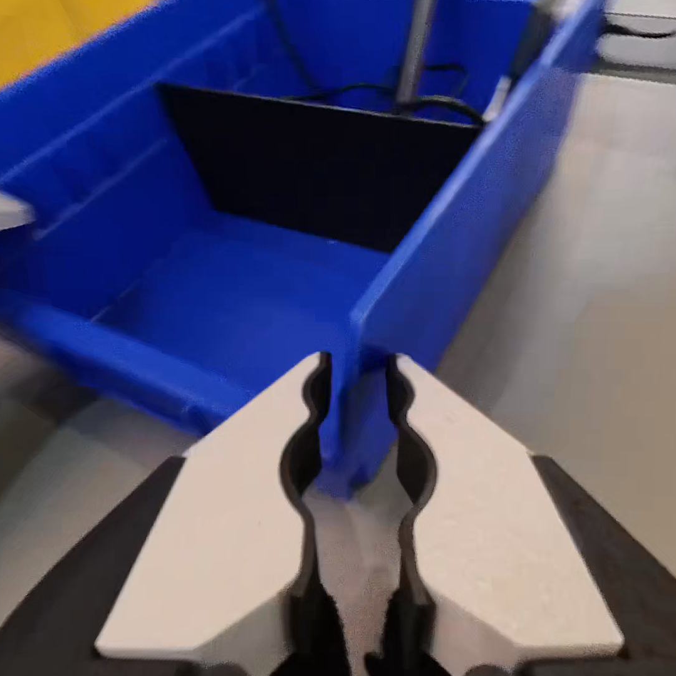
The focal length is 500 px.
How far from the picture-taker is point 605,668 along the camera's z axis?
0.05 m

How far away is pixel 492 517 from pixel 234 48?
0.34 meters

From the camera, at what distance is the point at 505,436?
9.6cm

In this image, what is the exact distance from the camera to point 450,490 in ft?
0.27

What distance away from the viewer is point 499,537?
0.07 meters

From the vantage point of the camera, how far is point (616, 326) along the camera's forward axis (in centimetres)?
23.3

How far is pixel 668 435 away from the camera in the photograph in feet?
0.62

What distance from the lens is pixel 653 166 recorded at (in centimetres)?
31.5

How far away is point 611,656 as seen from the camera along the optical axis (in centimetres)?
5.5

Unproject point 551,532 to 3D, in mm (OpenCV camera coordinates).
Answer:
(33, 31, 73)

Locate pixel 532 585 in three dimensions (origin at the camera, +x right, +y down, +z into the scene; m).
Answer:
(0.027, 0.035, 0.065)

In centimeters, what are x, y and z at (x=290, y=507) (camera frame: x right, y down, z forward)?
(-0.8, 2.9, 8.1)

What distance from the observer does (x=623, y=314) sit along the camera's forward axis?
23.7 cm
